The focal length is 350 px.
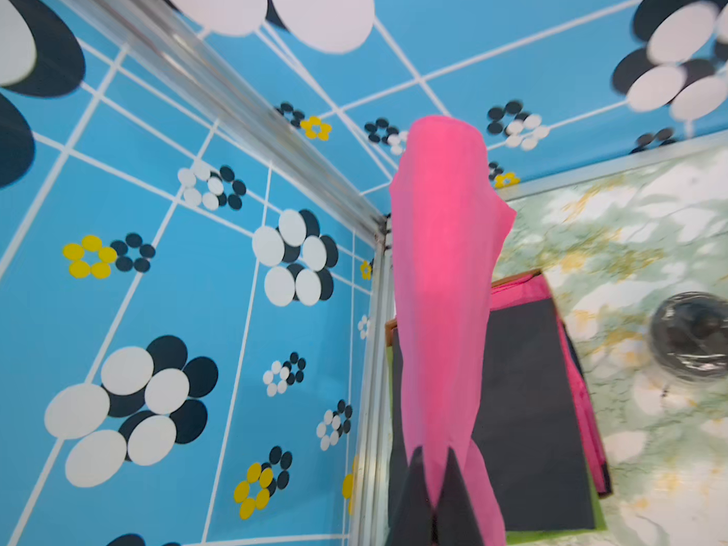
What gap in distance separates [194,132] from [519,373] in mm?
413

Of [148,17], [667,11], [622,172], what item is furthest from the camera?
[622,172]

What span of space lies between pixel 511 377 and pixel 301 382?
0.26 meters

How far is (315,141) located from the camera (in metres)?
0.48

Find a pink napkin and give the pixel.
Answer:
(445, 277)

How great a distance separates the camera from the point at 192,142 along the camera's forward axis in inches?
15.64

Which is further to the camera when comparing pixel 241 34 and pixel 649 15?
pixel 241 34

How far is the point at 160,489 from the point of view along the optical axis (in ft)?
1.09

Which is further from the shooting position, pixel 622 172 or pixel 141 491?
pixel 622 172

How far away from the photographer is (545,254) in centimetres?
41.3

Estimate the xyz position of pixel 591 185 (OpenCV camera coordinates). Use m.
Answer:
(0.296, -0.107, 0.405)

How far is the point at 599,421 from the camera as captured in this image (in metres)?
0.32

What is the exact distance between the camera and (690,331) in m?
0.22

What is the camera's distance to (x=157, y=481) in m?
0.33

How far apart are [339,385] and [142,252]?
0.960 ft

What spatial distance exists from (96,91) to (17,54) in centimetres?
4.4

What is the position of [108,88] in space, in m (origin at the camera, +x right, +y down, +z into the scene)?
(-0.213, -0.149, 0.344)

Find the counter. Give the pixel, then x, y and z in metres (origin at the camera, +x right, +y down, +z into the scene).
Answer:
[720, 461], at (0.316, 0.159, 0.259)

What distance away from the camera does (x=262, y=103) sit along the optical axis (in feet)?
1.44
